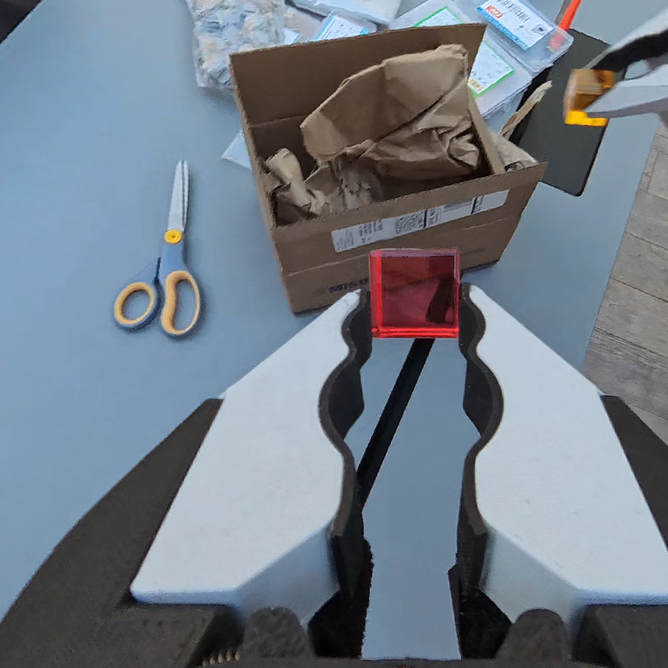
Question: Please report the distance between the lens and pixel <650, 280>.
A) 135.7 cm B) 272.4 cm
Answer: A) 135.7 cm

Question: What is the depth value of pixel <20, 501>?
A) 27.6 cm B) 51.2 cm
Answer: B) 51.2 cm

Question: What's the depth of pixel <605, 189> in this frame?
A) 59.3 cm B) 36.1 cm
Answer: A) 59.3 cm

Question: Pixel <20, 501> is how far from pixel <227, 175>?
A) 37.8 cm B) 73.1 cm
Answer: A) 37.8 cm

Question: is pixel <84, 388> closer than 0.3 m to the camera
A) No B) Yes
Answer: A) No

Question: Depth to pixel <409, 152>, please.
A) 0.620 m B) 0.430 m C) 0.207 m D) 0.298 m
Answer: B) 0.430 m

